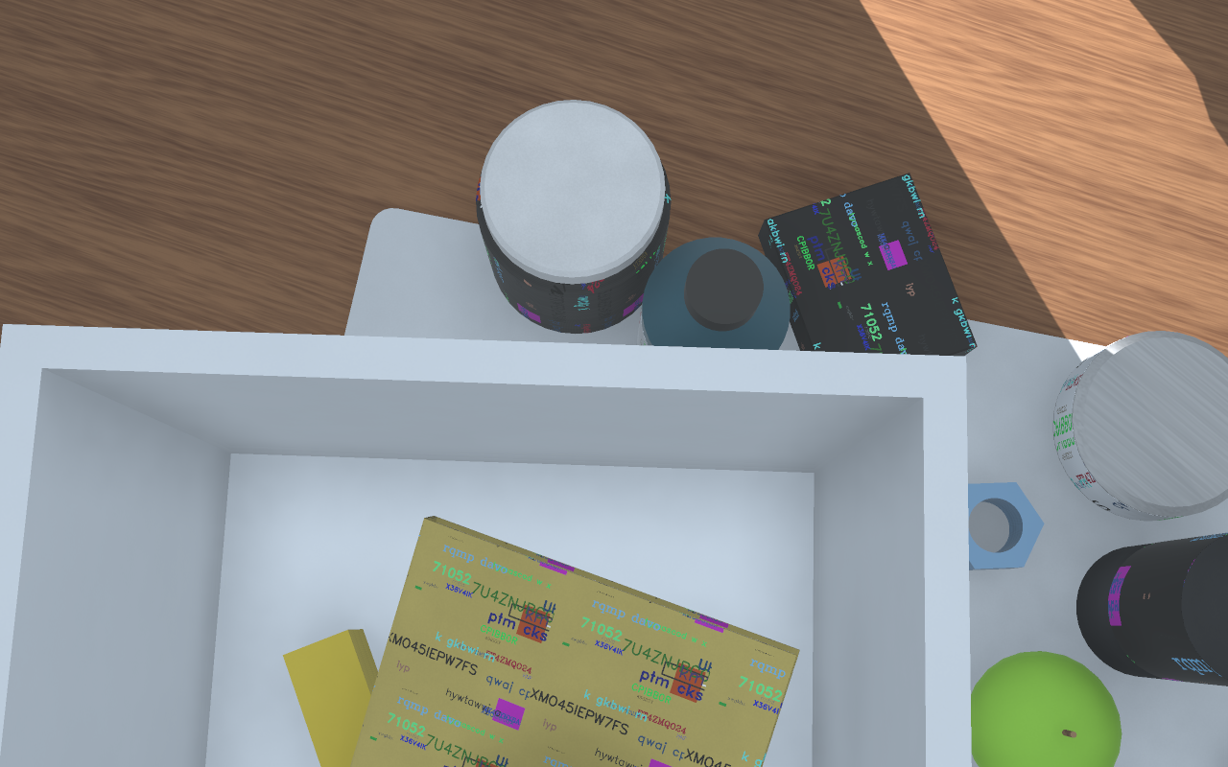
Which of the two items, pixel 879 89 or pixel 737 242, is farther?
pixel 879 89

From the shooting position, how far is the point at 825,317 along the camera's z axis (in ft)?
2.033

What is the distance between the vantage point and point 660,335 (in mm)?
550

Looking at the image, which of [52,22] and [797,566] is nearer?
[797,566]

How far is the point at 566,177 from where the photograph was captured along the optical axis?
0.553 metres

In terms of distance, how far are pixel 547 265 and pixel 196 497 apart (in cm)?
18.4

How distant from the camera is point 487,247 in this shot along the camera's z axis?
569 millimetres

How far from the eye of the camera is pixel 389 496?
628 mm

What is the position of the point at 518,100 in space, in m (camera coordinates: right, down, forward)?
(-0.047, -0.140, 0.667)

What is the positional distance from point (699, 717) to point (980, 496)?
183mm

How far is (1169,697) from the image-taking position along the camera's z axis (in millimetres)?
619

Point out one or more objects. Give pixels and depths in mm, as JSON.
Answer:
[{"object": "jar", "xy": [573, 215], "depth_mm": 550}, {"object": "nut", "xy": [1018, 522], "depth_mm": 618}]

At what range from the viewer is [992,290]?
2.142ft

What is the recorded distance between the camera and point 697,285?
52.0cm

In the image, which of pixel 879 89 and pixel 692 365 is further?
pixel 879 89

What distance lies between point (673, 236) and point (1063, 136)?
0.657 feet

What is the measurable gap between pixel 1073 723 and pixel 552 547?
0.237 metres

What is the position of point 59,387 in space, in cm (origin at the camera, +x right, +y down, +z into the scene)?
(-17.7, 0.1, 43.1)
